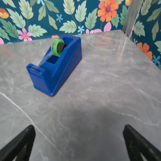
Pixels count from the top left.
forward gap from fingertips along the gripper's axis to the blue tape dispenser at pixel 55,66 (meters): 0.13
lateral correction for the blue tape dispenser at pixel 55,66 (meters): left: 0.05
